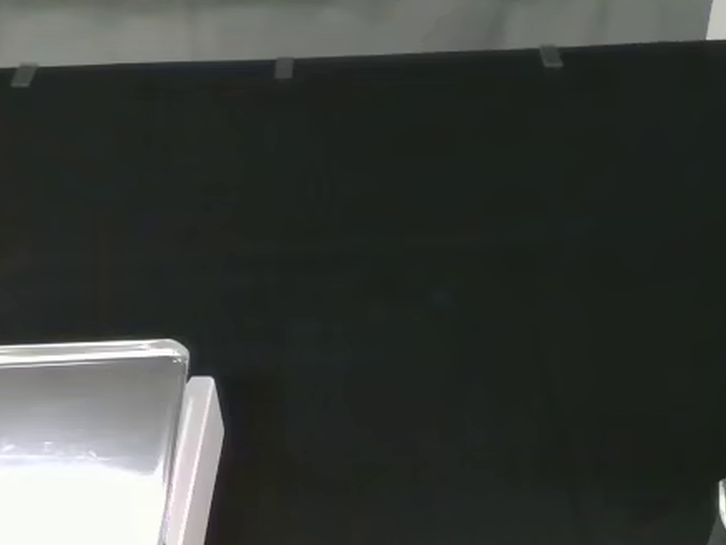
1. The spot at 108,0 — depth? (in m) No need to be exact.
about 1.22 m
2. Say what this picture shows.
A wide black surface fills most of the view, with part of a shiny, pale, round-cornered object at the lower left and a grey strip along the top.
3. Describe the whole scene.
Most of the view is a plain, dark surface with three small grey tabs spaced along its top edge, and a lighter grey area lies beyond it. At the lower left is part of a glossy, pale object with a rounded corner, next to a white block-like piece. A small bit of something pale shows at the lower right edge.
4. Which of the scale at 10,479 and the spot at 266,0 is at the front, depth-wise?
the scale at 10,479
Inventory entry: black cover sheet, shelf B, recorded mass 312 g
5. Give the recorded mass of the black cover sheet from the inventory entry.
The recorded mass is 312 g.
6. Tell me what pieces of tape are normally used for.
Tape is normally used to stick things together or hold something in place.
